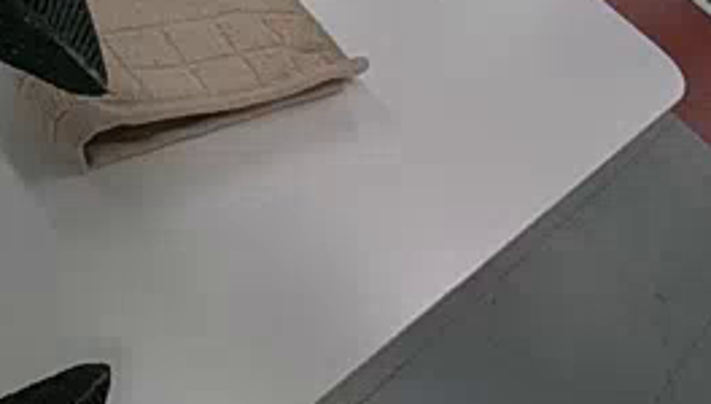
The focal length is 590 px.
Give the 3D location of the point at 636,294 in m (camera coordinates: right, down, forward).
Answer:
(0.704, 0.234, 1.479)

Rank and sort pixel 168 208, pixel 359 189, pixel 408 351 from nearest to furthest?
pixel 168 208, pixel 359 189, pixel 408 351

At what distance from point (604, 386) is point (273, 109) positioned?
1.232 metres

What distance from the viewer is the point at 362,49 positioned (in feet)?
1.173

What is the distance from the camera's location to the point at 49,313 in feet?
0.687

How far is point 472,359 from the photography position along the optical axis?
1215mm

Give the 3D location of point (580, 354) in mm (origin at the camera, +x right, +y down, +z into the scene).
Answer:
(504, 343, 1316)

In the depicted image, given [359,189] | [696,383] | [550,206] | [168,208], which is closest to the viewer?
[168,208]

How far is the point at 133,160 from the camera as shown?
259mm

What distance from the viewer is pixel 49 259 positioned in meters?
0.221

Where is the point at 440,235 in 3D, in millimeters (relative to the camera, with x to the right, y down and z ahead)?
(42, 17, 293)

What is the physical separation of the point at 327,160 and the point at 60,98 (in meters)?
0.124

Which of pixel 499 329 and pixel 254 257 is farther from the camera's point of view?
pixel 499 329

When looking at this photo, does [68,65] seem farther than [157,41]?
No

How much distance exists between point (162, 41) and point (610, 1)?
8.014 ft

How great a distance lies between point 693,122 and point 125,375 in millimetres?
2241

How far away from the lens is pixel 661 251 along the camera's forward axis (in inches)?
63.07

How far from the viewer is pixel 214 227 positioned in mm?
254

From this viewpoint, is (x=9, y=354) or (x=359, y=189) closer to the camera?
(x=9, y=354)

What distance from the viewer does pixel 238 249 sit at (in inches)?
9.91

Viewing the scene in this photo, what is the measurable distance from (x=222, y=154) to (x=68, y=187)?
0.069 metres

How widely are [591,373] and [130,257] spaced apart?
1.278m

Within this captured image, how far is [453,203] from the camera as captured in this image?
0.310 m
